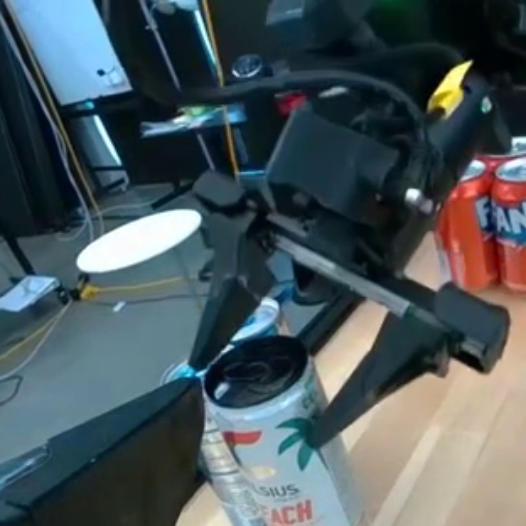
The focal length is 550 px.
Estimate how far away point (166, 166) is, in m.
5.202
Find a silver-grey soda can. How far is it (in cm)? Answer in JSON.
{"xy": [267, 403], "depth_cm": 25.7}
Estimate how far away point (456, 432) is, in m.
0.421
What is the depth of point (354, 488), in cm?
31.2
